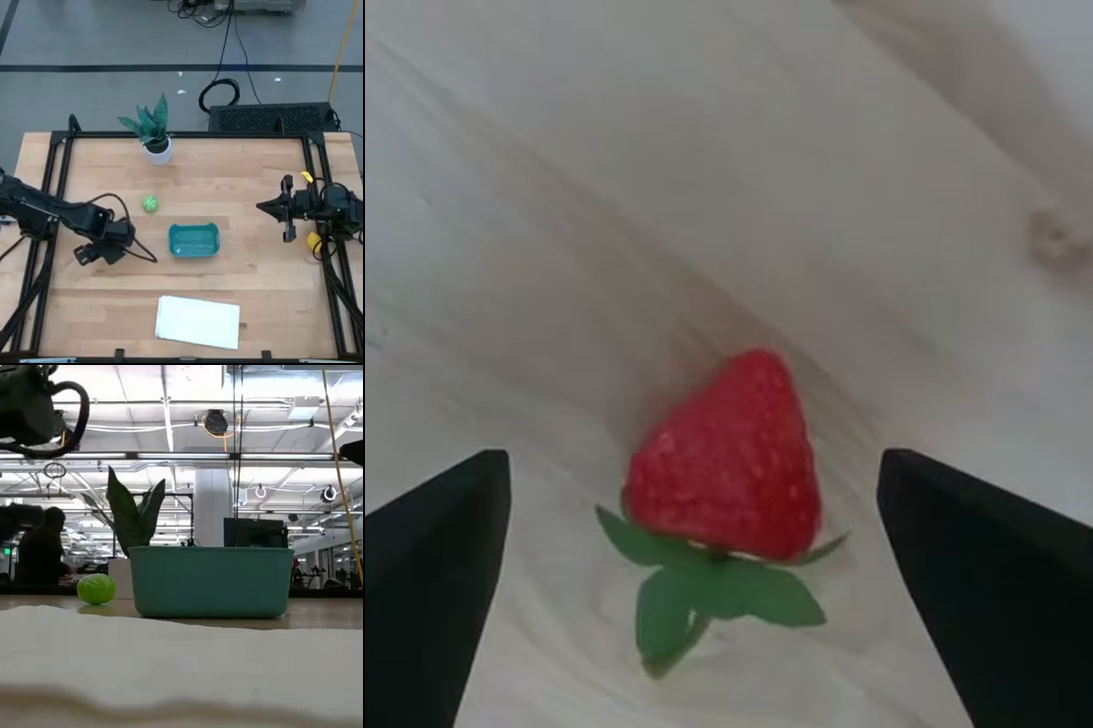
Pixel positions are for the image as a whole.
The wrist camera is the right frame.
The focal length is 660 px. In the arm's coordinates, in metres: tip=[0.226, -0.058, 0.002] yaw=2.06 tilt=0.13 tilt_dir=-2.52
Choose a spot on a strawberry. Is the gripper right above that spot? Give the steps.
Strawberry: at (725, 463)
Going straight down, the gripper lands at: (701, 485)
Offset right in the picture: about 0.003 m
Offset up in the picture: about 0.008 m
Picture right, in the arm's axes = (cos(yaw), sin(yaw)) = (cos(2.06), sin(2.06)) = (-0.470, 0.883)
Picture up, in the arm's axes = (-sin(yaw), cos(yaw)) = (-0.883, -0.470)
Move = offset right * picture right + offset up * picture up = 0.003 * (-0.470, 0.883) + 0.008 * (-0.883, -0.470) = (-0.008, -0.001) m
New position = tip + move = (0.226, -0.058) + (-0.008, -0.001) = (0.218, -0.059) m
Distance to move = sqrt((-0.008)^2 + (-0.001)^2) = 0.008 m
Lined up (within 0.02 m)? 0.008 < 0.02, so yes
